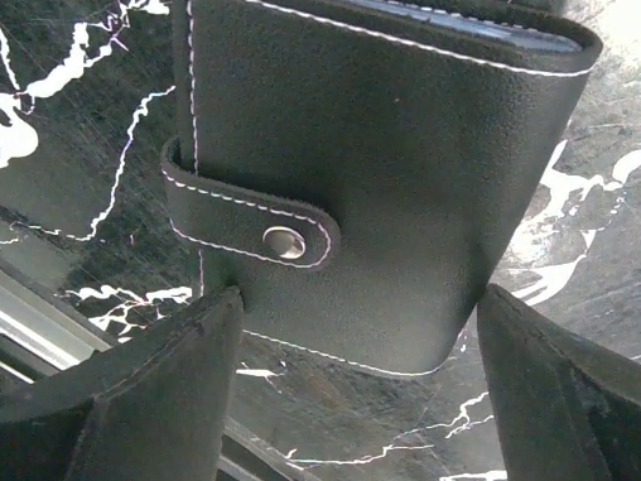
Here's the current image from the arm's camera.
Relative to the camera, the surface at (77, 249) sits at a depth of 17.1 cm.
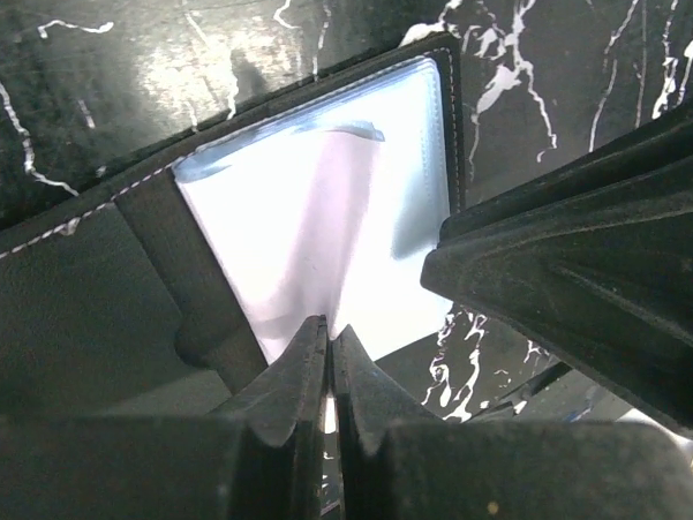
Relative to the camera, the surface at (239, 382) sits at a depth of 16.6 cm.
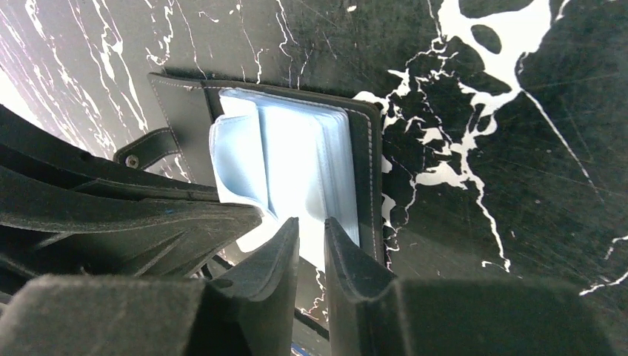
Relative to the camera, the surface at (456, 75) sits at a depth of 9.8 cm.
